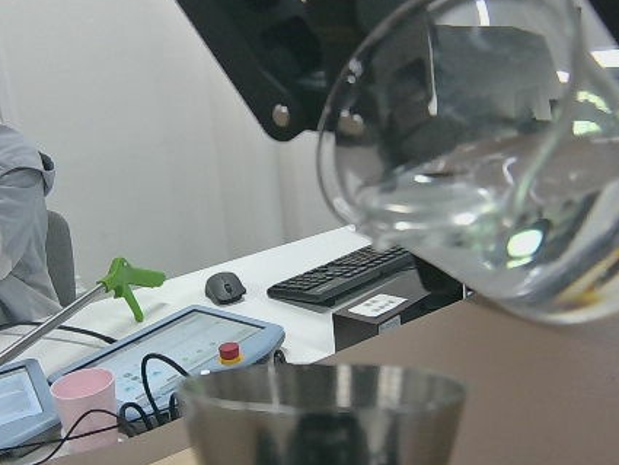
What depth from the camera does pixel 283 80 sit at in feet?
0.694

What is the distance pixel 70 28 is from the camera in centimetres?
239.3

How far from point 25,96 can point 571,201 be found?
244.6cm

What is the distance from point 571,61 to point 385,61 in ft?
0.143

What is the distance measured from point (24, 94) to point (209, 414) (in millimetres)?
2463

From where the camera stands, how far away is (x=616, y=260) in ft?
0.580

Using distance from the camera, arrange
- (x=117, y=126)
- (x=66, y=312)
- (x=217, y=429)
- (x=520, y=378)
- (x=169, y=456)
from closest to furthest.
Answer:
(x=217, y=429)
(x=169, y=456)
(x=520, y=378)
(x=66, y=312)
(x=117, y=126)

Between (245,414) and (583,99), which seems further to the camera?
(583,99)

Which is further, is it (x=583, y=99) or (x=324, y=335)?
(x=324, y=335)

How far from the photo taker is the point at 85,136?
2474 mm

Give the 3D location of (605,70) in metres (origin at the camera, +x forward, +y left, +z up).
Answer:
(0.151, -0.063, 0.034)

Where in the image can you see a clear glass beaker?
(490, 156)

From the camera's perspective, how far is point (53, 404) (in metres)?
0.832

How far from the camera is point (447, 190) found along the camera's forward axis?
167mm

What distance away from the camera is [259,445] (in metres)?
0.121

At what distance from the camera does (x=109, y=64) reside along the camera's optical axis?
2.499 meters

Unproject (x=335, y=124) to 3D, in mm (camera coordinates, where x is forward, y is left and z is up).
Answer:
(183, -7, 29)

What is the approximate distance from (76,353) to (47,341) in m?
0.087
